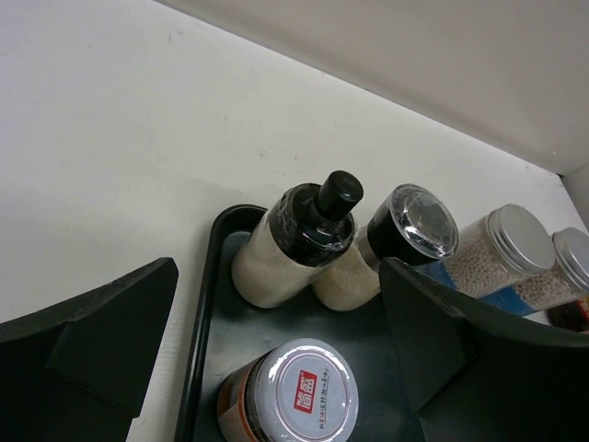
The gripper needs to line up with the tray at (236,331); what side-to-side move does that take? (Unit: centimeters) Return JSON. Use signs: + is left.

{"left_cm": 3.8}

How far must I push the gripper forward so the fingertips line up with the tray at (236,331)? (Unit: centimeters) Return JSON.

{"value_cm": 3.8}

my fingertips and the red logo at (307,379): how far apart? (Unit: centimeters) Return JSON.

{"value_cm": 9.0}

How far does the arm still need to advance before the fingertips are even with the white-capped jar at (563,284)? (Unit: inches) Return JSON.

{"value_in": 2.8}

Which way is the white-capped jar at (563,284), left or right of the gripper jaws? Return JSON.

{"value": "right"}

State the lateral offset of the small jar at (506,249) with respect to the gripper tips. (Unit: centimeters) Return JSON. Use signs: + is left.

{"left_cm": -16.8}

